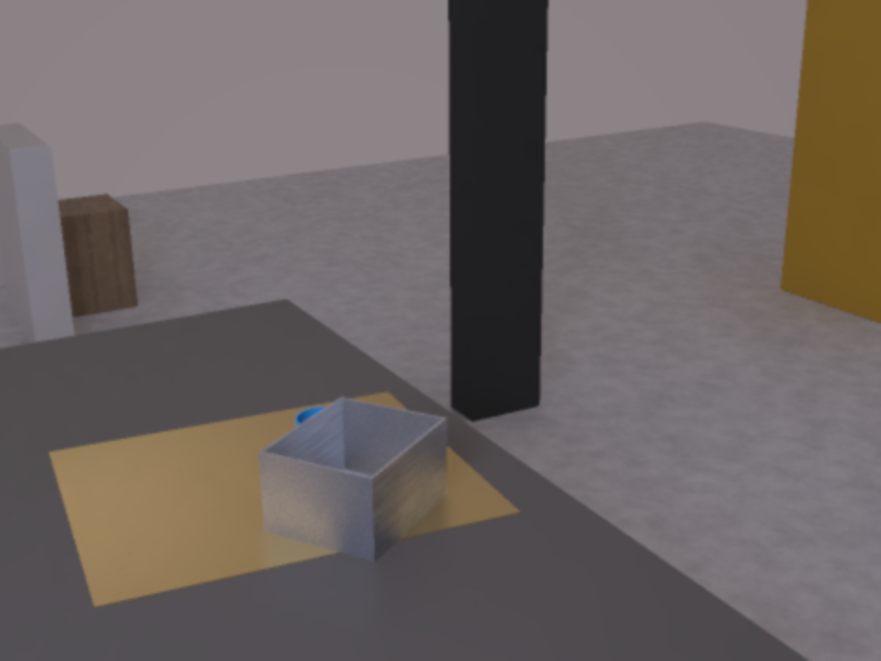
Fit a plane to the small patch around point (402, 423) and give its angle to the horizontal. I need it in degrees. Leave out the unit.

90

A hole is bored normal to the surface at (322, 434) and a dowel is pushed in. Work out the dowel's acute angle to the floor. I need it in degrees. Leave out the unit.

0

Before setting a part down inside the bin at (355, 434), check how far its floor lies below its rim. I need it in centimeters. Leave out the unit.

7.0

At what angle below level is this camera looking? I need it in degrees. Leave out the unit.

19

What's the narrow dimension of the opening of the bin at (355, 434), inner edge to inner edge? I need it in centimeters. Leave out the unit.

10.2

